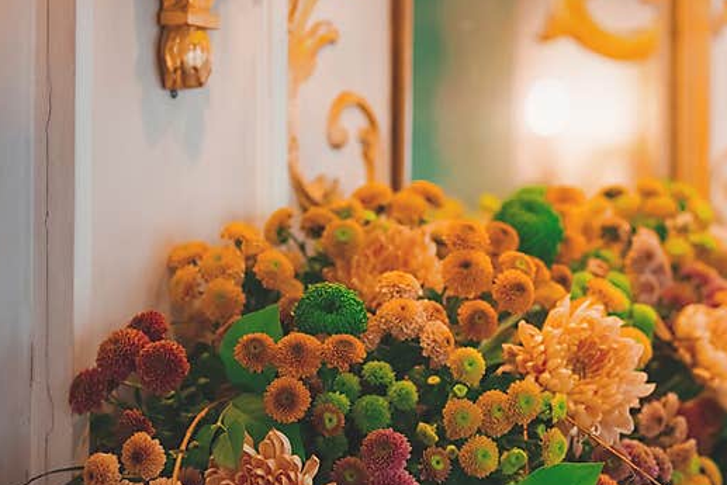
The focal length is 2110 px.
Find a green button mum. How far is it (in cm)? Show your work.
Location: (331, 311)
Opposite edges: (296, 308), (367, 314)
Apparent size = √((367 − 296)² + (314 − 308)²) = 71 px
Real size ≈ 4.7 cm
Depth = focal length × real size / apparent size = 2110 × 4.7 / 71 = 139.7 cm
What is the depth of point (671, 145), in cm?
201.5
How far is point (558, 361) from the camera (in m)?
1.380
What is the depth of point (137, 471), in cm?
133.0
